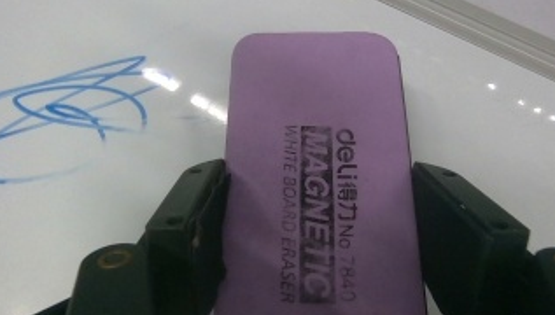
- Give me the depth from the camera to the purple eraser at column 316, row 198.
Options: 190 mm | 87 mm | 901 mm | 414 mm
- 87 mm
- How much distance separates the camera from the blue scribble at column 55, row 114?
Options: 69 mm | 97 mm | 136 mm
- 136 mm
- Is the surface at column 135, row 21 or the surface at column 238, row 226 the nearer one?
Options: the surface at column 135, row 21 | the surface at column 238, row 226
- the surface at column 238, row 226
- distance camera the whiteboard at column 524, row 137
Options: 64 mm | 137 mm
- 137 mm
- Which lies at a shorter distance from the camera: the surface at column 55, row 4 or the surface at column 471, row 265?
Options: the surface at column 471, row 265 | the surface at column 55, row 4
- the surface at column 471, row 265
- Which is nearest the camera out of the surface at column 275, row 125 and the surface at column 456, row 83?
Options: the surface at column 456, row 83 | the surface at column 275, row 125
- the surface at column 275, row 125
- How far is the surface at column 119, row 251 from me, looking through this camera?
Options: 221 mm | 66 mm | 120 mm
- 66 mm
